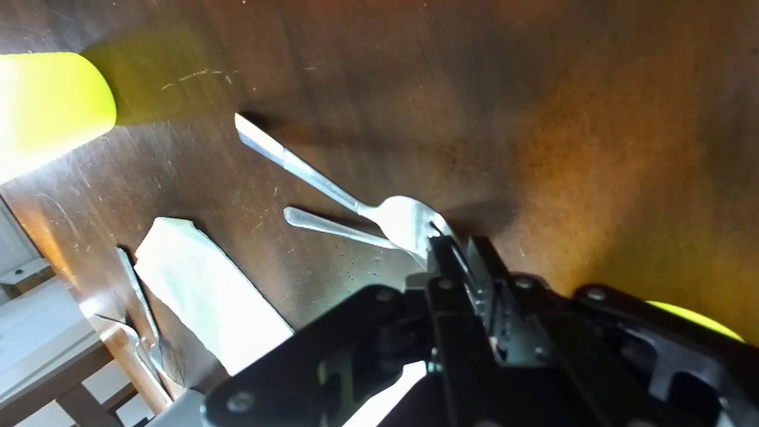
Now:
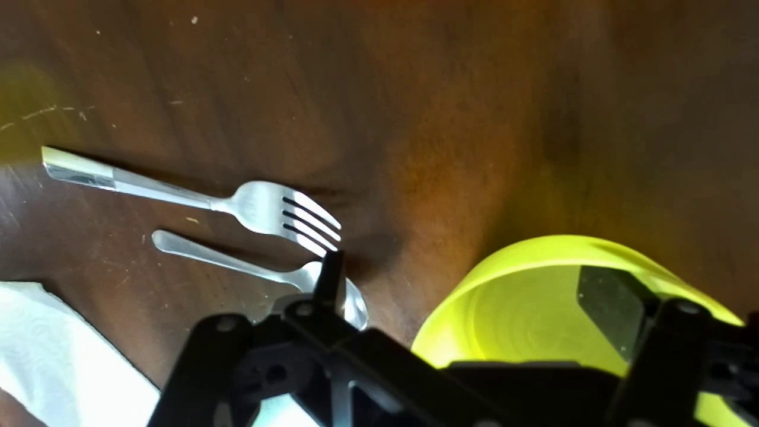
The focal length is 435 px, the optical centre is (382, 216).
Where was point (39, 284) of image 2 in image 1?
[191, 222]
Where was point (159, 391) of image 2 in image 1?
[286, 324]
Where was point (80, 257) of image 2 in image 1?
[223, 202]
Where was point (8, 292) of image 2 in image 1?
[167, 226]
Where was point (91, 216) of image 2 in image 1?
[233, 168]
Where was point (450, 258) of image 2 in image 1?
[571, 234]
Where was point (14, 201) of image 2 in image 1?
[172, 151]
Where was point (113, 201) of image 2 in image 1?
[252, 157]
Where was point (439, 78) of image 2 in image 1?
[582, 49]
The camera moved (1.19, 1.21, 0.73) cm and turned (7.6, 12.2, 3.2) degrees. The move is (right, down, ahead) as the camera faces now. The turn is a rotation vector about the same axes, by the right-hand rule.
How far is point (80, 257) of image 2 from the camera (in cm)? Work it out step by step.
In image 1: (223, 202)
Lens distortion: small
Without the rotation = (223, 202) rotated by (-7.6, -12.2, -3.2) degrees = (107, 275)
Parallax in x = 107 - 80 = 27 px
Pixels from centre = 107 - 382 = -275 px
Depth = (focal length · move right - pixels from centre · move ahead) / parallax = (435 · 1.19 - (-275) · 0.73) / 27 = (517.65 - (-200.75)) / 27 = 718.4 / 27 = 26.6 cm
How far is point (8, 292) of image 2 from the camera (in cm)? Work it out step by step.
In image 1: (167, 226)
Lens distortion: small
Without the rotation = (167, 226) rotated by (-7.6, -12.2, -3.2) degrees = (34, 307)
Parallax in x = 34 - 8 = 26 px
Pixels from centre = 34 - 382 = -348 px
Depth = (focal length · move right - pixels from centre · move ahead) / parallax = (435 · 1.19 - (-348) · 0.73) / 26 = (517.65 - (-254.04)) / 26 = 771.69 / 26 = 29.7 cm
